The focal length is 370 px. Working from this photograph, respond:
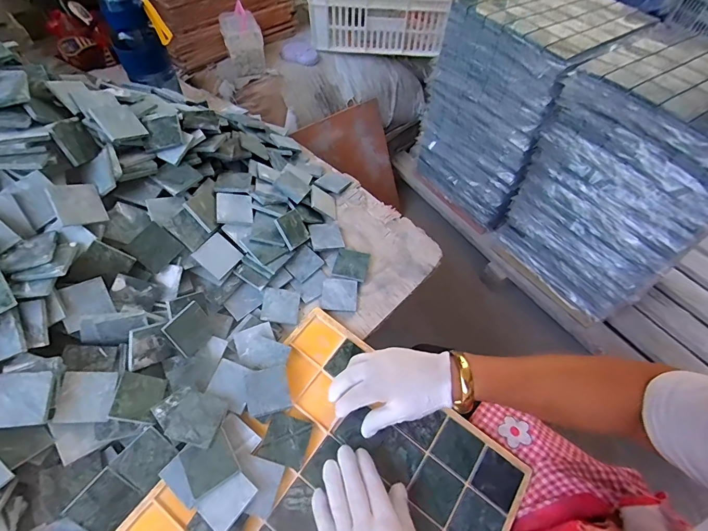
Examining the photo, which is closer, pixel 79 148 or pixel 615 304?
pixel 79 148

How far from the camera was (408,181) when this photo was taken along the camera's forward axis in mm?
1282

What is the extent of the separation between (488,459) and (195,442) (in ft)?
1.08

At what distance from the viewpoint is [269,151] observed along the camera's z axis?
635mm

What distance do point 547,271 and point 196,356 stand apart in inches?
36.62

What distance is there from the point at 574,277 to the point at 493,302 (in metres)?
0.22

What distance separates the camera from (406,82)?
1146 millimetres

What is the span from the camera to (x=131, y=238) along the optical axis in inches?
18.01

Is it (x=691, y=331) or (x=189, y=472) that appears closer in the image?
(x=189, y=472)

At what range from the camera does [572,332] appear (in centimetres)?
98.8

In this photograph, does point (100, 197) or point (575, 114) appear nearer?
point (100, 197)

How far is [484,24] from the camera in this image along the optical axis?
0.81m

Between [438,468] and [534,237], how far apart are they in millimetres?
768

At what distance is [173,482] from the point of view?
0.39 m

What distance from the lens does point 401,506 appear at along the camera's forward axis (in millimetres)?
373

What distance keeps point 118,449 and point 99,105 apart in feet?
1.37

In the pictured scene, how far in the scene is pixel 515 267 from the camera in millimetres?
1086

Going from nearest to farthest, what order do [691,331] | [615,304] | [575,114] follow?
[575,114], [615,304], [691,331]

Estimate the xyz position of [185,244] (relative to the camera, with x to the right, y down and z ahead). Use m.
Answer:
(-0.222, -0.027, 0.484)

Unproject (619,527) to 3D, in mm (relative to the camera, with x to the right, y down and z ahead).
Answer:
(256, 252, 355)

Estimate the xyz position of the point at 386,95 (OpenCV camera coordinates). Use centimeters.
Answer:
(9.5, -50.4, 109.5)

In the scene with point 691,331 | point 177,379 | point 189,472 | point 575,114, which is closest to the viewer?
point 189,472

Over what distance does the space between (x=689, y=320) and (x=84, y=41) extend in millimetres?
1774
